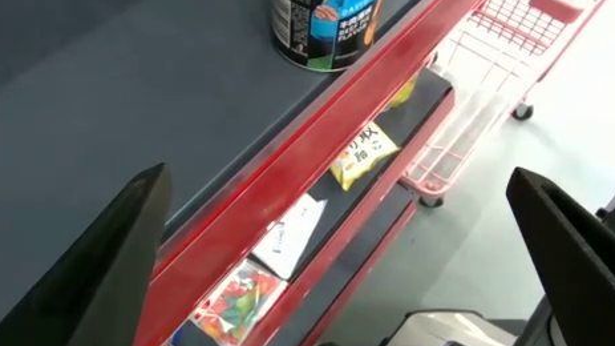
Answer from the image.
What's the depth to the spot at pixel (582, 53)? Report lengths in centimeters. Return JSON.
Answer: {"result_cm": 176.9}
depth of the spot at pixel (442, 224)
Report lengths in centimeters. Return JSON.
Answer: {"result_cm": 127.5}
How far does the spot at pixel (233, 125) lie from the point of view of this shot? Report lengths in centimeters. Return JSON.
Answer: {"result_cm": 24.5}
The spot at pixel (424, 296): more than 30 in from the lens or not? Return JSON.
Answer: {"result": true}
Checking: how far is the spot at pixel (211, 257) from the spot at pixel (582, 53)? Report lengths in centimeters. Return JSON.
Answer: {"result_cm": 199.7}
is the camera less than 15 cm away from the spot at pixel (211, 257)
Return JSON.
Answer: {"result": false}
